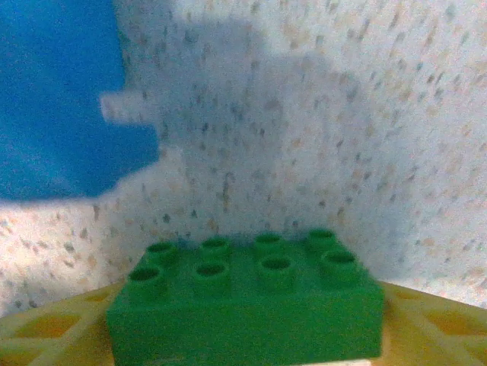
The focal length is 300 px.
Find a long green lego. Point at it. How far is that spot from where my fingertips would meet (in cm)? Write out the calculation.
Where the fingertips would meet: at (249, 296), depth ~ 9.3 cm
Long green lego: at (272, 301), depth ~ 6.7 cm
Ahead = object depth - fingertip depth = 6.7 - 9.3 = -2.6 cm
Right of the fingertips ~ 0.5 cm
Down from the fingertips ~ -0.9 cm
Distance = sqrt(ahead**2 + right**2 + down**2) = sqrt((-2.6)**2 + 0.5**2 + (-0.9)**2) = 2.8 cm
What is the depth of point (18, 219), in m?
0.09
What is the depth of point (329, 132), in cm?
9.1
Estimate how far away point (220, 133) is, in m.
0.09
